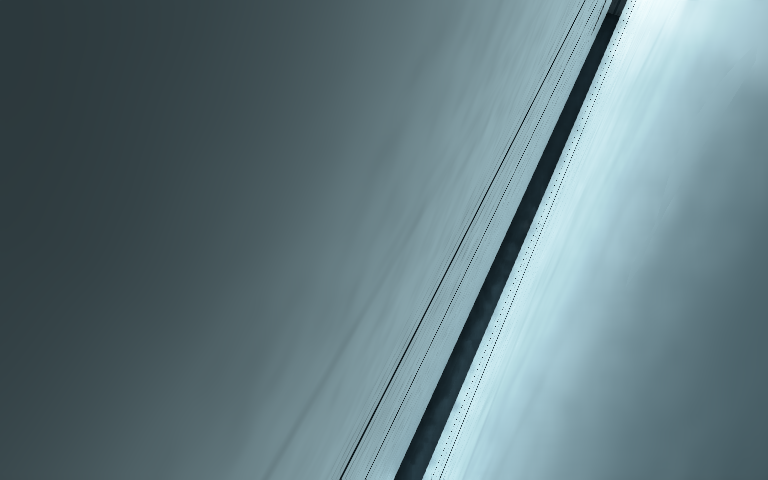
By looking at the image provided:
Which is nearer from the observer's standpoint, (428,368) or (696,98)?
(696,98)

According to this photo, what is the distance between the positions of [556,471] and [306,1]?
0.104 metres

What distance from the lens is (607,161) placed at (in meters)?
0.284

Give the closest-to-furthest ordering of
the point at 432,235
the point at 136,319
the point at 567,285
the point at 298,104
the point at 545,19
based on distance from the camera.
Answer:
the point at 136,319 → the point at 298,104 → the point at 567,285 → the point at 432,235 → the point at 545,19

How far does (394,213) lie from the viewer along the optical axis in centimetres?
33.8

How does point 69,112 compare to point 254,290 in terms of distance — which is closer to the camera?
point 69,112

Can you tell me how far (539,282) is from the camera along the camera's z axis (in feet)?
1.299

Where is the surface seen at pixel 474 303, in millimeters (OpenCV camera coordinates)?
(342, 240, 2620)

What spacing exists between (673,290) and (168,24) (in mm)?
80

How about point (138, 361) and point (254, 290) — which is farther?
point (254, 290)

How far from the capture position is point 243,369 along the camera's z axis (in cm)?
21.0

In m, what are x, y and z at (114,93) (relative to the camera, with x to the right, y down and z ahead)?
(-0.038, -0.021, 0.098)

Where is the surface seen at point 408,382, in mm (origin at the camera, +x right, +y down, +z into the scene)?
(33, 194, 946)

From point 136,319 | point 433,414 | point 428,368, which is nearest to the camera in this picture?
point 136,319

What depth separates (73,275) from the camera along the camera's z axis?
4.22 inches

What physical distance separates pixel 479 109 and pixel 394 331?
0.602ft

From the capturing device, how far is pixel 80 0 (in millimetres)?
85

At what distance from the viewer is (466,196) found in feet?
2.111

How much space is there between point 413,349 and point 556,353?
0.624m

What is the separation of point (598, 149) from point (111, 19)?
1.090 ft

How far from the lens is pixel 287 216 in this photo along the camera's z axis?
0.625 ft

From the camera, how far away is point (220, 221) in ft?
0.493

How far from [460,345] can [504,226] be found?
20.00 inches
